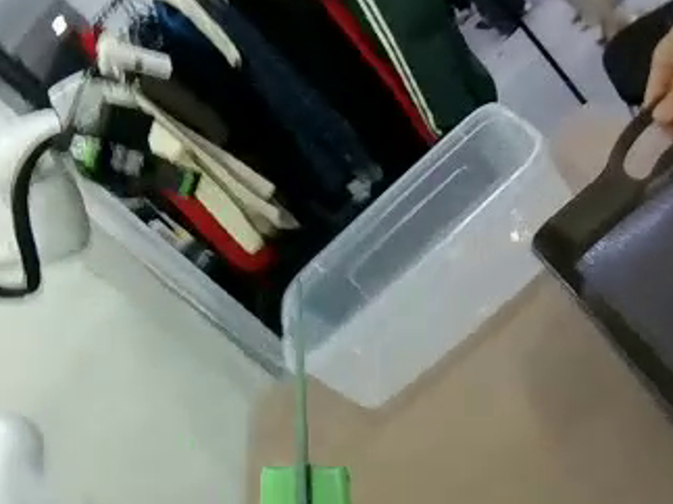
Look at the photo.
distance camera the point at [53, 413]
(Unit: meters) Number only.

1.98

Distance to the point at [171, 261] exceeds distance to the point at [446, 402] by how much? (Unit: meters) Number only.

1.61

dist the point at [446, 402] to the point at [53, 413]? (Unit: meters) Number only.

1.62

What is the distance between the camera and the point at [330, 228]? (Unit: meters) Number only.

2.05

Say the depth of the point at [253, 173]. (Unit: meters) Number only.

1.97

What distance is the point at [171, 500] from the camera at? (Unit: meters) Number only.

2.12

